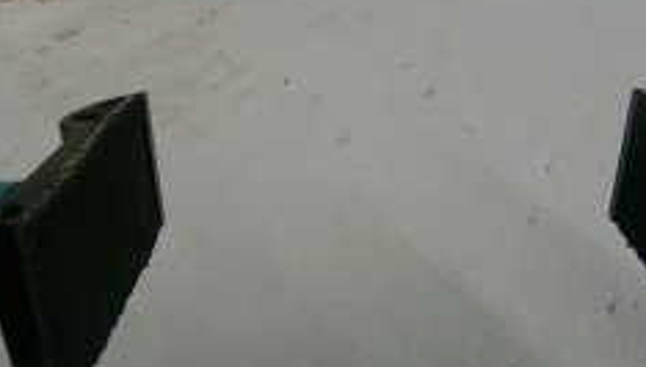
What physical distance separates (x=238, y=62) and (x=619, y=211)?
0.419ft

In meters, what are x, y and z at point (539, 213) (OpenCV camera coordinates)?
(0.054, 0.007, 0.148)

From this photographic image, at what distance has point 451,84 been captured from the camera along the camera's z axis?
18.2 centimetres

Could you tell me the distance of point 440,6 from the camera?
0.692ft

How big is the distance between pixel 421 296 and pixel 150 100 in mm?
102

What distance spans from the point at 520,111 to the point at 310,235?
0.074m

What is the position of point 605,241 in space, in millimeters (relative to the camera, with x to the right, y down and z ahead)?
(67, 14, 141)

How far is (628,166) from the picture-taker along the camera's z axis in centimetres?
10.2

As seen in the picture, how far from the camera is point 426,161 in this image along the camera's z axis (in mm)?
161

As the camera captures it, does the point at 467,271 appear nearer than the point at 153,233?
No

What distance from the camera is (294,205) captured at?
6.02 inches

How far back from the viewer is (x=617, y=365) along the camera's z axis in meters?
0.121

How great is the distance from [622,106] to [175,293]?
0.135 metres

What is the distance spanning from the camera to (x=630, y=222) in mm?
102

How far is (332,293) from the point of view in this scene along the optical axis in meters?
0.135

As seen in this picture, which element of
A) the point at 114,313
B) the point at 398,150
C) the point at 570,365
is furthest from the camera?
the point at 398,150

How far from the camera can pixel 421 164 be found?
0.528 ft

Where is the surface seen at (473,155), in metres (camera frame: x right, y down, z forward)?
(0.041, -0.008, 0.162)

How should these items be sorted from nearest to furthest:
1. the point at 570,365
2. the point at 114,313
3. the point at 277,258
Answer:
the point at 114,313
the point at 570,365
the point at 277,258

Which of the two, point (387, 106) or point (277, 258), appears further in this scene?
point (387, 106)

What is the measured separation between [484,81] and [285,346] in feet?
0.340

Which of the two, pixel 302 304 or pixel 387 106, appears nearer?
pixel 302 304
